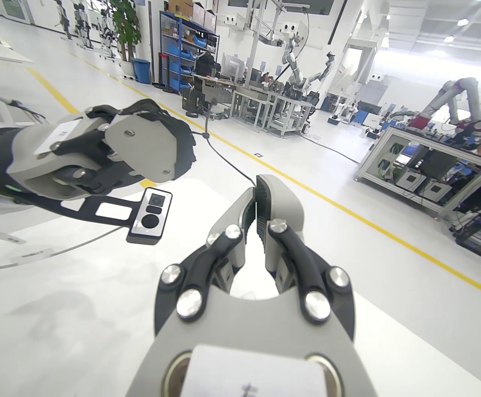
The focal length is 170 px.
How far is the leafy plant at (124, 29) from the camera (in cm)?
371.9
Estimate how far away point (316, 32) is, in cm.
496.5
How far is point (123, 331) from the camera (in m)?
0.249
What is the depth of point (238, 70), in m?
3.878
